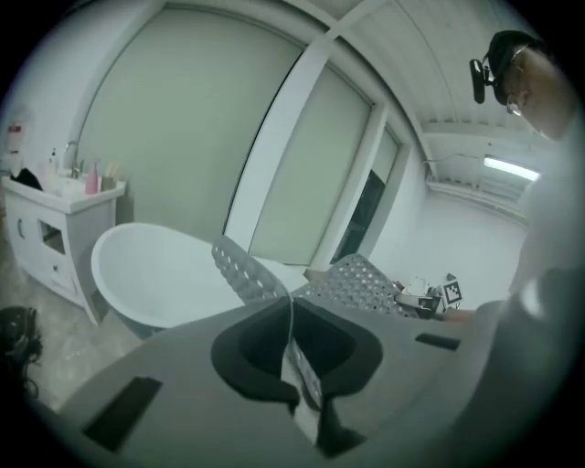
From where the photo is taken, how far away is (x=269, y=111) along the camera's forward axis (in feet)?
2.982

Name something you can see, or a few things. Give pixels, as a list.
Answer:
- thin sheet [357, 279]

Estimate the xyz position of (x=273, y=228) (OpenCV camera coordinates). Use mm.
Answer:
(-189, -37, 1335)

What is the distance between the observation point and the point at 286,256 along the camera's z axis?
4.966ft

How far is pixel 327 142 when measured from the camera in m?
1.240

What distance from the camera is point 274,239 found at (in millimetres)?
1378

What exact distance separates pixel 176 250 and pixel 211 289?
0.353 metres

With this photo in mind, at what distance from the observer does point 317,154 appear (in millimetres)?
1246

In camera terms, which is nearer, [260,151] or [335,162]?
[260,151]

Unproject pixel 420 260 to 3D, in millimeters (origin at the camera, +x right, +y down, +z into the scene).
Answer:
(2760, 592, 2328)

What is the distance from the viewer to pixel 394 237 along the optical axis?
213.9 centimetres

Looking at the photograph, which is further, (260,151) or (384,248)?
(384,248)

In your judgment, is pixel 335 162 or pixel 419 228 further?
pixel 419 228

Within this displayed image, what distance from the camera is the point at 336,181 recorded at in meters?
1.455

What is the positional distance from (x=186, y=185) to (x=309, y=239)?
130.0 centimetres

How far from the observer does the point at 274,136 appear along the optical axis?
912mm

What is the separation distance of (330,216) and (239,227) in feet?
3.367

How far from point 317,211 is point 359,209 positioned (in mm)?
788
